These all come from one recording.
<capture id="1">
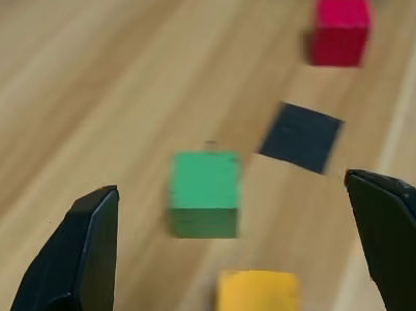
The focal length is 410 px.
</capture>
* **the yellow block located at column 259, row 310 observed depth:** 19.5 centimetres
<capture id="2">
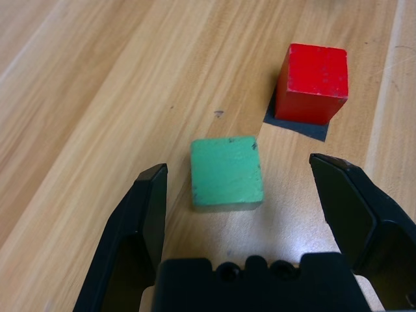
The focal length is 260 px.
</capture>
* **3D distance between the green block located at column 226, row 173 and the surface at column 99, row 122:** 11.5 centimetres
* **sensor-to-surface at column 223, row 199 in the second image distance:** 14.7 centimetres
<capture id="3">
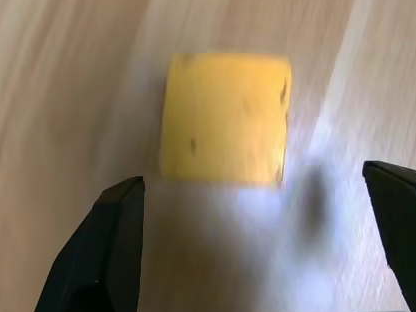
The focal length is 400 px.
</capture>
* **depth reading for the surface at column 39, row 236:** 16.0 centimetres
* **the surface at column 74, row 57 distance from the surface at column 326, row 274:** 13.7 centimetres
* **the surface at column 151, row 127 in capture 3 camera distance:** 16.2 centimetres
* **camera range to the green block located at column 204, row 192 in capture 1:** 23.6 centimetres
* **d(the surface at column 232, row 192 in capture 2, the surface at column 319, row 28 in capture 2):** 17.9 centimetres
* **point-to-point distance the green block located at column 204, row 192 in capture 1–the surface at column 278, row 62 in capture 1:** 16.3 centimetres
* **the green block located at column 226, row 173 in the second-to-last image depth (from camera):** 15.3 centimetres
